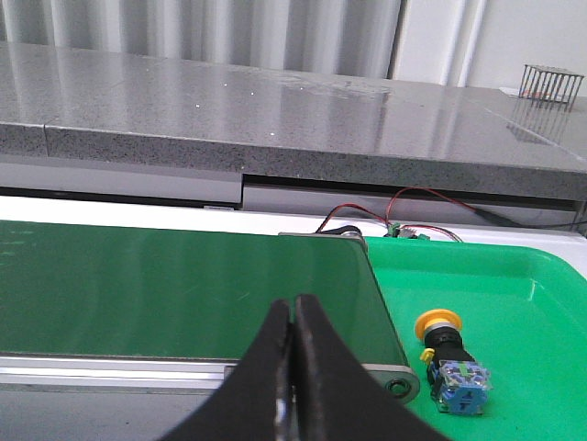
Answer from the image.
Give an estimate of the distance between the green conveyor belt @ (184, 290) and the green tray @ (515, 277).
[A] 0.169m [B] 0.358m [C] 0.760m
-> B
Estimate how far from the lens the green conveyor belt @ (184, 290) is.
[A] 0.093m [B] 0.312m [C] 0.170m
-> B
Estimate the camera's range to the surface at (216, 49).
[A] 1.037m [B] 0.474m [C] 0.217m
-> A
What's the camera's distance to the button @ (450, 360)?
[A] 0.331m [B] 0.121m [C] 0.200m
-> A
So how much further back is the green tray @ (515, 277) than the surface at (130, 412), then?
[A] 0.209m [B] 0.389m [C] 0.724m
-> A
When you look at this photo, can you tell me which of the two, the surface at (375, 84) or the surface at (558, 248), is positioned farther away from the camera that took it?
[A] the surface at (375, 84) [B] the surface at (558, 248)
-> A
How far off is the surface at (452, 315) from whoever took this picture?
[A] 0.232m [B] 0.369m
-> B
